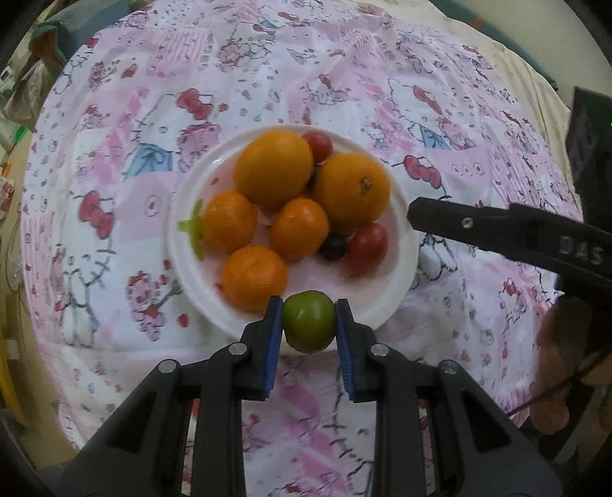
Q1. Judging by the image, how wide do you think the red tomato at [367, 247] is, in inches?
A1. Around 1.2 in, I'd say.

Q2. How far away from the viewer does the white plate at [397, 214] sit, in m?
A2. Its depth is about 0.196 m.

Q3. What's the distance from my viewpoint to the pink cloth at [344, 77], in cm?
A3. Maybe 26.6 cm.

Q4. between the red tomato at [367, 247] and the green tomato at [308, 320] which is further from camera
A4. The red tomato is further away.

